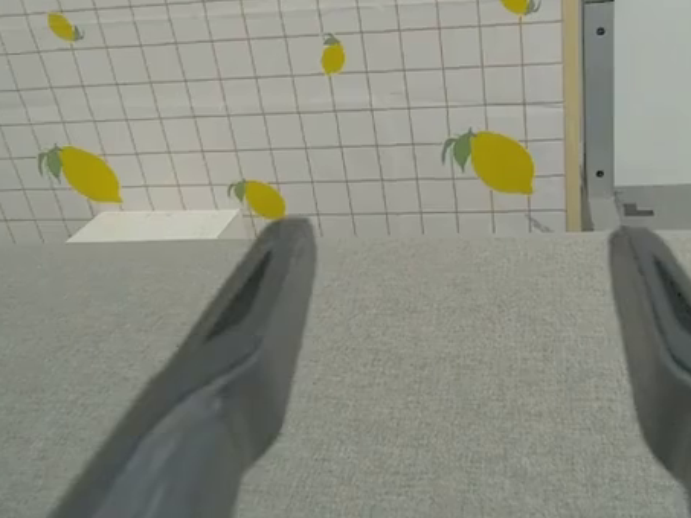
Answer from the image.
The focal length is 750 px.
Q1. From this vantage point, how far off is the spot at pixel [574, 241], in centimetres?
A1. Approximately 45.4 cm

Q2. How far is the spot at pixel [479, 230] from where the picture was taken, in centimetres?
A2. Approximately 100.3 cm

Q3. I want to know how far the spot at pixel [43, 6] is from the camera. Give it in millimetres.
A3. Approximately 1002 mm

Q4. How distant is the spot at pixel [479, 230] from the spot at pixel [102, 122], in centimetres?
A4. Approximately 54.1 cm

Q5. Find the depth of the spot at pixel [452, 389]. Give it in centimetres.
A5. Approximately 33.8 cm

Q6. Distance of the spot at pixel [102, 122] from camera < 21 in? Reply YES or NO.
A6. NO

